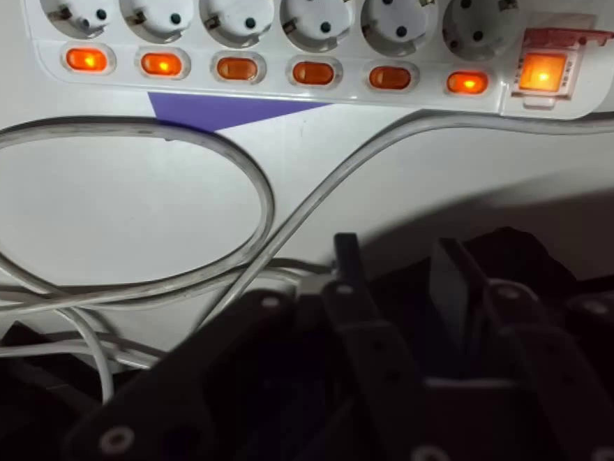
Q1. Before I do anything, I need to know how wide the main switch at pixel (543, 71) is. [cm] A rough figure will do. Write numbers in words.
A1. two centimetres

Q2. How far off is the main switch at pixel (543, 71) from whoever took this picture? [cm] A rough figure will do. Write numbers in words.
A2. twenty-seven centimetres

